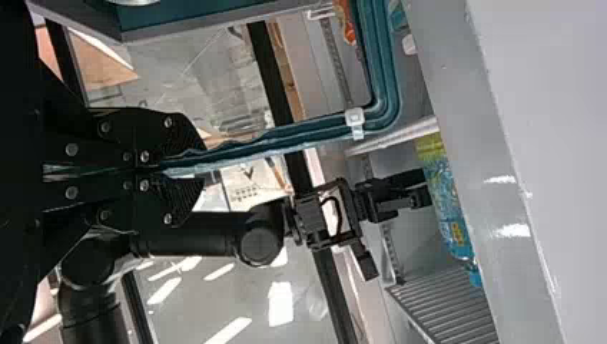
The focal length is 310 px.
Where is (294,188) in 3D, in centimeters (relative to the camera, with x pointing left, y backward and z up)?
(1.9, -64.1, -3.7)

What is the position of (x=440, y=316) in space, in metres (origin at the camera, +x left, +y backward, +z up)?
(-0.210, -0.473, -0.223)

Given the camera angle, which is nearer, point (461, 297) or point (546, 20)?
point (546, 20)

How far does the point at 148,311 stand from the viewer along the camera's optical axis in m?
0.762

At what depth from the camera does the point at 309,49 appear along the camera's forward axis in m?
0.644

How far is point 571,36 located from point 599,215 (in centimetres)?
7.1

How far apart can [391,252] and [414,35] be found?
21.38 inches

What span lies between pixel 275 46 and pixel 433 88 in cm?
57.8

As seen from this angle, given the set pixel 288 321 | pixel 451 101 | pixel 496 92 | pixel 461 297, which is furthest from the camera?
pixel 288 321

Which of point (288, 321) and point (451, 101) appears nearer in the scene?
point (451, 101)

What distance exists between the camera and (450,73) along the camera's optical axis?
13.7cm

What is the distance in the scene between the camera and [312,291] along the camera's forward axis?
72.5 centimetres

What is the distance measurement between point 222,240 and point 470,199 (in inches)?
15.46

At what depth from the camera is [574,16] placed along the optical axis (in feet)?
0.395

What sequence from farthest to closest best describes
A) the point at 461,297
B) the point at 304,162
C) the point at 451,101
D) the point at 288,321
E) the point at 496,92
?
the point at 288,321 → the point at 304,162 → the point at 461,297 → the point at 451,101 → the point at 496,92

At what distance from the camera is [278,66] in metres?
0.639

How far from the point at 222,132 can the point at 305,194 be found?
32.3 cm

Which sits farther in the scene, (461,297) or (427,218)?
(427,218)

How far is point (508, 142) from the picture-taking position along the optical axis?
11.7 centimetres

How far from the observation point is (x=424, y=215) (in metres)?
0.640

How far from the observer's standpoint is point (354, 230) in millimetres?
510

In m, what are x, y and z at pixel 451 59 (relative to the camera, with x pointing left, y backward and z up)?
(-0.064, -0.134, 0.048)

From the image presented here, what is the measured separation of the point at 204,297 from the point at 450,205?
624 millimetres
